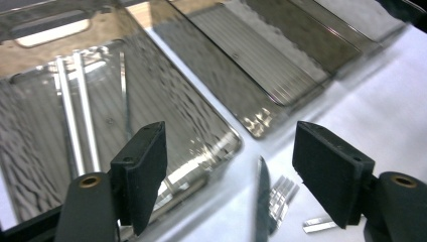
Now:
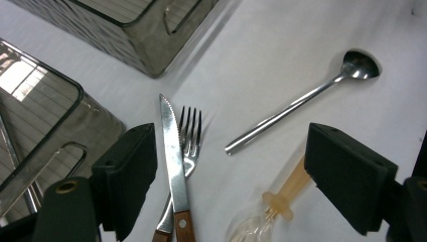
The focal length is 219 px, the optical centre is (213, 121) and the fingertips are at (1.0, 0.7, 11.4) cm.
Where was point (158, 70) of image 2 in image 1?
[263, 135]
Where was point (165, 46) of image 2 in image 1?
[279, 122]
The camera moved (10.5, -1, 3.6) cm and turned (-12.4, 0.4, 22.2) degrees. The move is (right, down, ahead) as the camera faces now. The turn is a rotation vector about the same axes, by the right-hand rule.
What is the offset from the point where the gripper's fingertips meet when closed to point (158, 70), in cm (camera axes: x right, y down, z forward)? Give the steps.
In image 1: (263, 135)
Lens distortion: small
With the camera's turn undone = (263, 135) rotated by (12.4, -0.4, -22.2) degrees = (255, 68)
Disparity in x = 255 − 158 = 97 px
Pixels from centre = 255 − 213 = 42 px
Depth = (focal length × move right − pixels from centre × move ahead) / disparity = (219 × 10.5 − 42 × 3.6) / 97 = (2299.5 − 151.2) / 97 = 2148.3 / 97 = 22.1 cm
Right of the camera = (x − centre x) × depth / focal length = (158 − 213) × 22.1 / 219 = -5.6 cm
Down from the camera = (y − centre y) × depth / focal length = (70 − 121) × 22.1 / 219 = -5.1 cm
Offset = (right, down, depth) − fingertips = (-5.6, -5.1, 22.1) − (1.0, 0.7, 11.4) = (-6.6, -5.8, 10.7) cm
Would closing now pinch that exact spot? no
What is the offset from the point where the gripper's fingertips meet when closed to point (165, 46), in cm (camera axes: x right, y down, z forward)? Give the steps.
In image 1: (279, 122)
Lens distortion: small
With the camera's turn undone = (279, 122) rotated by (12.4, -0.4, -22.2) degrees = (266, 49)
Disparity in x = 266 − 165 = 101 px
Pixels from centre = 266 − 213 = 53 px
Depth = (focal length × move right − pixels from centre × move ahead) / disparity = (219 × 10.5 − 53 × 3.6) / 101 = (2299.5 − 190.8) / 101 = 2108.7 / 101 = 20.9 cm
Right of the camera = (x − centre x) × depth / focal length = (165 − 213) × 20.9 / 219 = -4.6 cm
Down from the camera = (y − centre y) × depth / focal length = (46 − 121) × 20.9 / 219 = -7.2 cm
Offset = (right, down, depth) − fingertips = (-4.6, -7.2, 20.9) − (1.0, 0.7, 11.4) = (-5.6, -7.9, 9.5) cm
Would closing now pinch that exact spot? no
